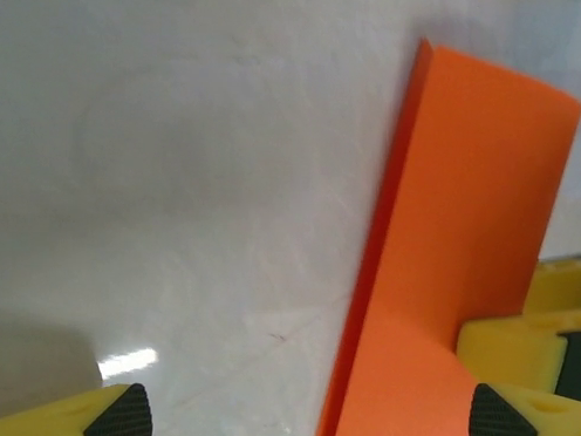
Prompt: please estimate depth for the spot at column 15, row 298
(Unit: cm) A rough figure will do.
Response: About 8 centimetres.

Prompt: Quick one: depth of the spot at column 132, row 377 (cm)? A rough figure will do.
Response: About 10 centimetres.

Prompt: Which object, the spot at column 458, row 419 or the spot at column 61, row 431, has more distance to the camera?
Response: Looks like the spot at column 458, row 419.

Prompt: From the camera, how far is the spot at column 417, row 58 (cm)? A rough figure will do.
Response: The camera is 17 centimetres from the spot at column 417, row 58.

Prompt: In three-dimensional space, how far apart are the spot at column 132, row 377 and the spot at column 458, row 419 (cm)? A rough figure will do.
Response: Estimated: 13 centimetres.

Prompt: Judge whether the spot at column 313, row 263 lies more than 20 centimetres away from the camera. Yes or no?
Response: no

Prompt: Give me the direct distance from the spot at column 61, row 431 to the spot at column 417, row 58. (Unit: cm) A rough figure will do.
Response: 15 centimetres

Prompt: Give the depth of the spot at column 29, row 276 relative to the camera. (Unit: cm) A rough figure will do.
Response: The depth is 8 centimetres.

